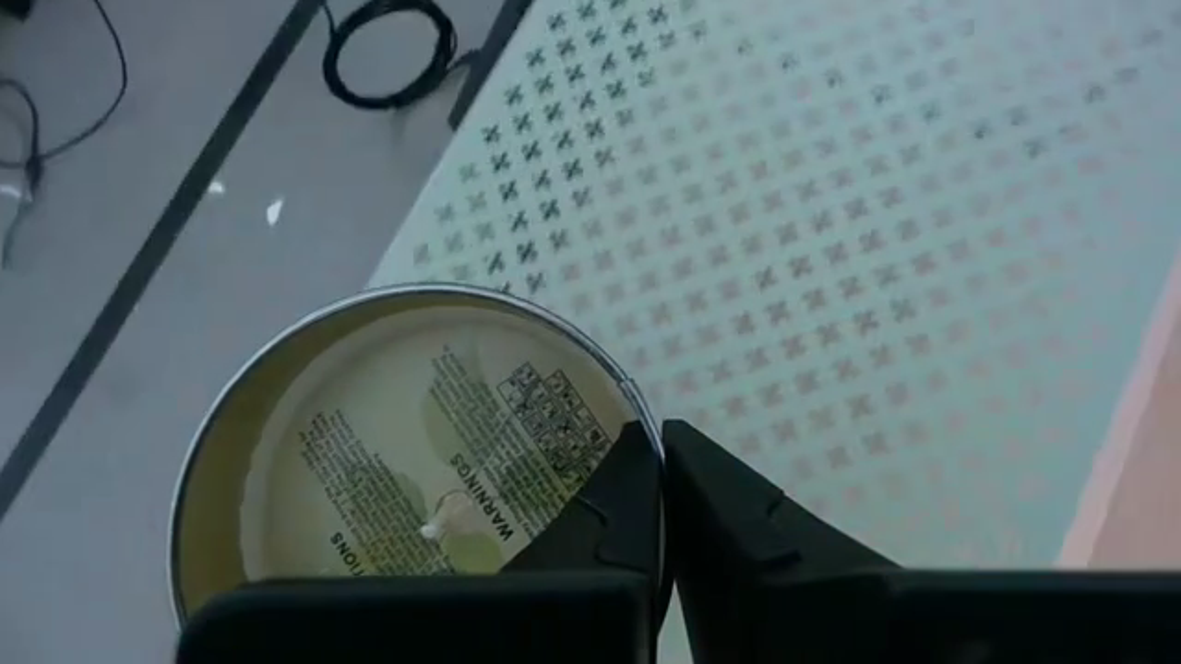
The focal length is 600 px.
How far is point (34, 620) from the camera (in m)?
1.167
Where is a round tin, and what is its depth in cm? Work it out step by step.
Position in the image: (408, 432)
Opposite edges: (183, 471), (640, 396)
Size in pixels = √((640 - 183)² + (471 - 396)²) = 463 px
Actual size ≈ 8.3 cm
Distance from the camera = focal length × actual size / size in pixels = 600 × 8.3 / 463 = 10.8 cm
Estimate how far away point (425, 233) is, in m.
0.195
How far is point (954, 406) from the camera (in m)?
0.162
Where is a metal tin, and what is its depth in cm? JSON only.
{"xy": [292, 362], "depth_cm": 11.2}
